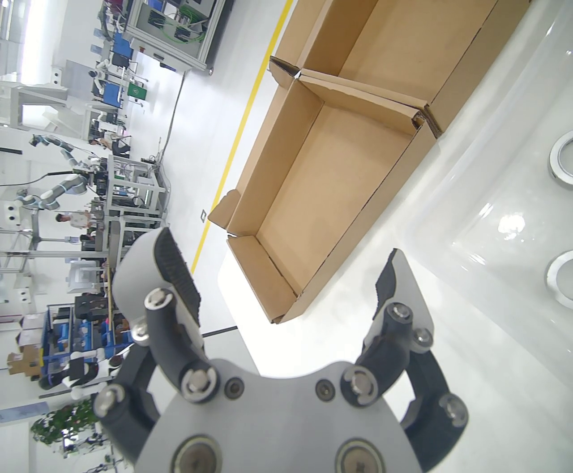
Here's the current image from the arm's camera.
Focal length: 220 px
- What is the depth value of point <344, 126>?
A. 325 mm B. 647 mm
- A.
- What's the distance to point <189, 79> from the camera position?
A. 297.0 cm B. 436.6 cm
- A.
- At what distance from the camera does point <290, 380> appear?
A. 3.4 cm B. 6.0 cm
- B.
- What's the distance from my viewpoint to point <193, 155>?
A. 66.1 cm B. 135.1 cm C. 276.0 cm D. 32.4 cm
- C.
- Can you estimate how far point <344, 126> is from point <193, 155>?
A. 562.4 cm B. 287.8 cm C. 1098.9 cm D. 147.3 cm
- B.
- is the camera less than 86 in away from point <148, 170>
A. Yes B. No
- B.
